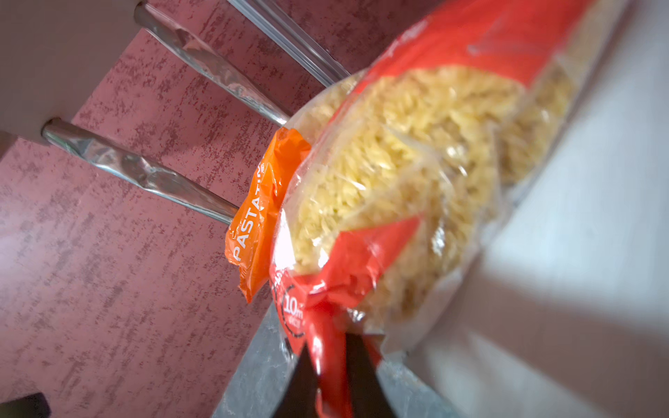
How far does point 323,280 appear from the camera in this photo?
0.302 ft

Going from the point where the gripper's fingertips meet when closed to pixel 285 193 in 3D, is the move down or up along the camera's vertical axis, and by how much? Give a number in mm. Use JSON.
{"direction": "up", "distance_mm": 58}

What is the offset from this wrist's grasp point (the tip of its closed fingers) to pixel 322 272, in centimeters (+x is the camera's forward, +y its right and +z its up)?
(0.1, -0.2, 2.4)

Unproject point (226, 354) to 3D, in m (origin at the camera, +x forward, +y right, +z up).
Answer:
(0.463, -0.205, -0.281)

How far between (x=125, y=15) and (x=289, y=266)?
350 mm

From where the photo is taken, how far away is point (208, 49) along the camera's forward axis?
31.3cm

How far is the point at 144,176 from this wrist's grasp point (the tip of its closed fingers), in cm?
31.0

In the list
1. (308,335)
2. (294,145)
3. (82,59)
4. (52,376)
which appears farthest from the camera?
(52,376)

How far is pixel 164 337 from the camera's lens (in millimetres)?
419

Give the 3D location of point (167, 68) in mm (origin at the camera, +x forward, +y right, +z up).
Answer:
(378, -262, 203)

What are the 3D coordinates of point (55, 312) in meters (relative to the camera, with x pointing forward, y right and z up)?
(0.359, -0.421, -0.158)

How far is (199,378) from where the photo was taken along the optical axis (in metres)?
0.450

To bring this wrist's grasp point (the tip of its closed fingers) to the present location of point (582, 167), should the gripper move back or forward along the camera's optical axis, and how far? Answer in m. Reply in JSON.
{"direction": "back", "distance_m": 0.039}

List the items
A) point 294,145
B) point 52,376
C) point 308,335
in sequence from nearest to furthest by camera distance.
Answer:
point 308,335, point 294,145, point 52,376

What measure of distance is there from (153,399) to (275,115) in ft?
1.705

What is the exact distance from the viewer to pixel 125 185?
1.226ft

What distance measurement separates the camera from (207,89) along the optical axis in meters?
0.403

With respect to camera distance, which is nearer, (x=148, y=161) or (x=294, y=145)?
(x=294, y=145)

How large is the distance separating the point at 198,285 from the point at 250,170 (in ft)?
0.722

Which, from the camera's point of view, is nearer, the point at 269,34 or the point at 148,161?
the point at 148,161

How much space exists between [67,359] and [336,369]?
546mm

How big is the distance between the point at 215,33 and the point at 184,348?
1.733 feet

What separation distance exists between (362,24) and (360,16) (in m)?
0.012

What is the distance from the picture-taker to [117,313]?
38.9cm

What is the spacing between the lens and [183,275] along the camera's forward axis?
0.419 metres

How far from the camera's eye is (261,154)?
44.9 centimetres

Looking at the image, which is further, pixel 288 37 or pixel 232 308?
pixel 232 308
